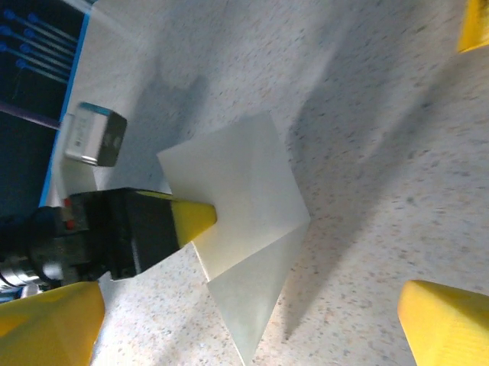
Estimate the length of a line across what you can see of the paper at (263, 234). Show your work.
Actual span ≈ 9.5 cm
Edges: (199, 259), (309, 217)
Span in the image = √((309 - 199)² + (259 - 217)²) = 118 px
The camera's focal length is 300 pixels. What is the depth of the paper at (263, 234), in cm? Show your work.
Distance = focal length · actual span / span in the image = 300 · 9.5 / 118 = 24.2 cm
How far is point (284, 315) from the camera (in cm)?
24.4
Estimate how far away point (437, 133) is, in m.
0.20
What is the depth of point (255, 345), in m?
0.24
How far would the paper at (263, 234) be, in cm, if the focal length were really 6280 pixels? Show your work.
Distance = focal length · actual span / span in the image = 6280 · 9.5 / 118 = 505.6 cm
